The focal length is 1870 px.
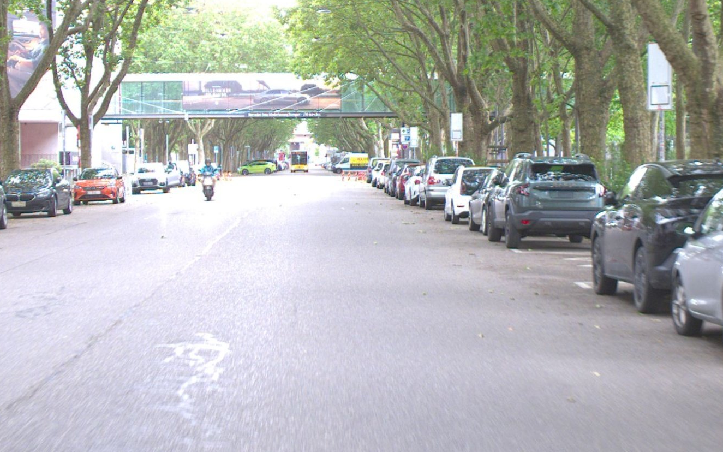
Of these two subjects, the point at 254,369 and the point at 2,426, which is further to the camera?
the point at 254,369

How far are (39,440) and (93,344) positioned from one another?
5.45 meters

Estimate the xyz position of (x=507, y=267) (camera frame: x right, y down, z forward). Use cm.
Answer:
(220, 62, 2829)

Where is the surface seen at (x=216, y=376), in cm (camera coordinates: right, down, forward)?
(-106, 109, 1370)

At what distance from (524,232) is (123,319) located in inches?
625

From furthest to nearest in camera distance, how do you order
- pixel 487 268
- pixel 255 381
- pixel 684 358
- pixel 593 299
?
pixel 487 268
pixel 593 299
pixel 684 358
pixel 255 381

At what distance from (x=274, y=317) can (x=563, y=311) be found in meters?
3.49

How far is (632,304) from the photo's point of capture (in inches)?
839

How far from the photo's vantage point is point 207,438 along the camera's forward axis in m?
10.6

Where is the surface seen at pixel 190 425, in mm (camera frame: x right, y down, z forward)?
(-1014, 1177, 11123)

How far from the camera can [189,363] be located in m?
14.6

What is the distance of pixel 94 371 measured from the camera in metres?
13.9

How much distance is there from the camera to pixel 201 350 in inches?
616

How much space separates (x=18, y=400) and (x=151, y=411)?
3.32 ft

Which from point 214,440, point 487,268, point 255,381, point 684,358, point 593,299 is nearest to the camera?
point 214,440

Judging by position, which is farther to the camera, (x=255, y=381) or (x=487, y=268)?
(x=487, y=268)

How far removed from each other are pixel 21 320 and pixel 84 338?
2.28 meters

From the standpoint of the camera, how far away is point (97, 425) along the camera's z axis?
36.5ft

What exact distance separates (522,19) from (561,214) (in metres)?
24.4

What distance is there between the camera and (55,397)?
12274mm

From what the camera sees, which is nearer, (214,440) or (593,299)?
(214,440)

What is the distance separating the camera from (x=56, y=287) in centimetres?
2316

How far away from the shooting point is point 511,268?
2791 centimetres
